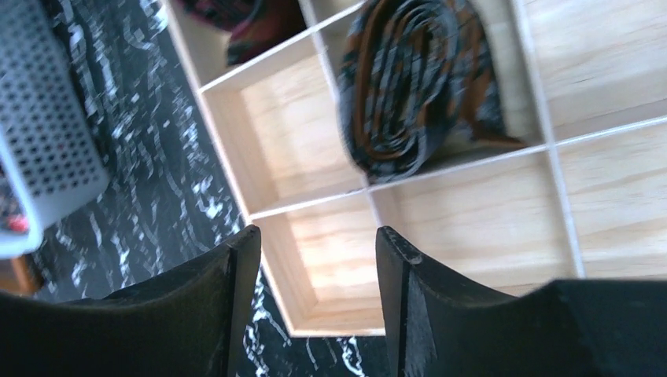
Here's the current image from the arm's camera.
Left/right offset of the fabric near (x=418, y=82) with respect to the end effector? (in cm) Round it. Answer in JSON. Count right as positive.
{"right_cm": 6}
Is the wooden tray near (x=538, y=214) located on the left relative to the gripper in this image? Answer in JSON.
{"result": false}
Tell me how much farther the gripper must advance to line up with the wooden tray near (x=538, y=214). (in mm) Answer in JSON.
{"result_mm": 54}
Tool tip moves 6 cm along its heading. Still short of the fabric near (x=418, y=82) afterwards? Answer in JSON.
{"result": true}
